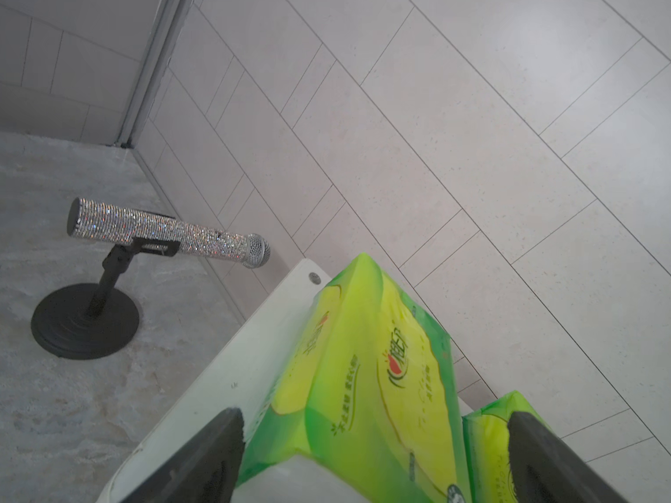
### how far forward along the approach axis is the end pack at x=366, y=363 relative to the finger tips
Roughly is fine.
~4 cm

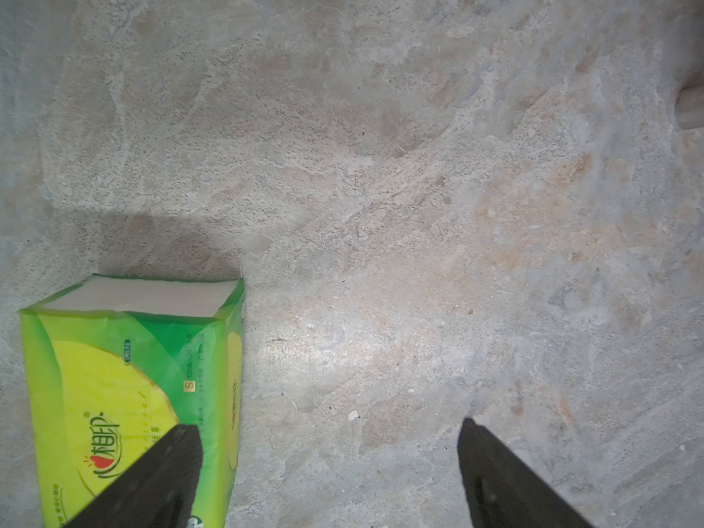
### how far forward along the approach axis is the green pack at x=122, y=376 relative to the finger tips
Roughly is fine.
~5 cm

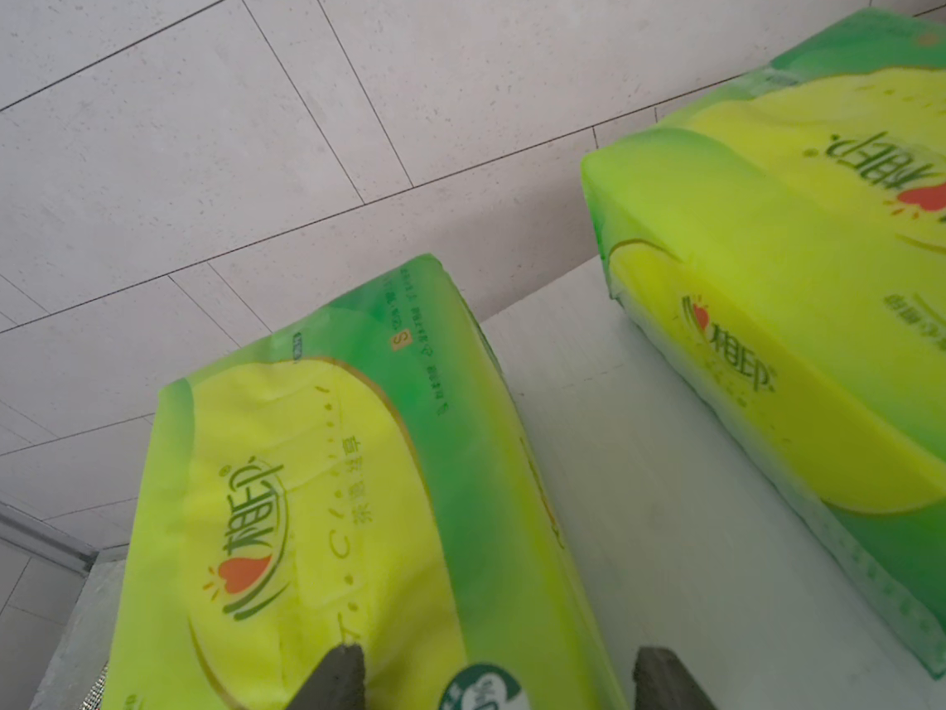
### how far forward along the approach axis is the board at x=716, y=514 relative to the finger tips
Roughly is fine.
~6 cm

